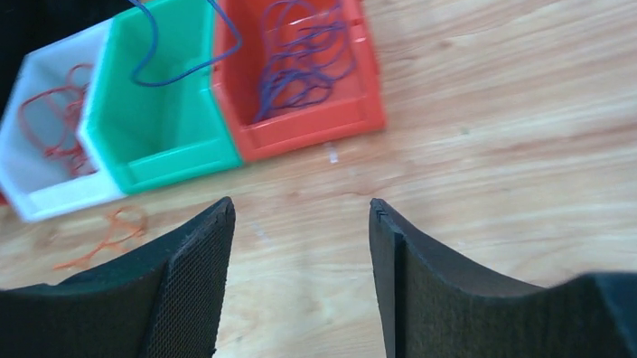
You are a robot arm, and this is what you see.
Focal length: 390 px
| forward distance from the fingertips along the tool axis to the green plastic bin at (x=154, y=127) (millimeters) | 199 |
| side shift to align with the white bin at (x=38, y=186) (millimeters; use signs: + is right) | -276 |
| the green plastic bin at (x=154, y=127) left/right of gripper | left |
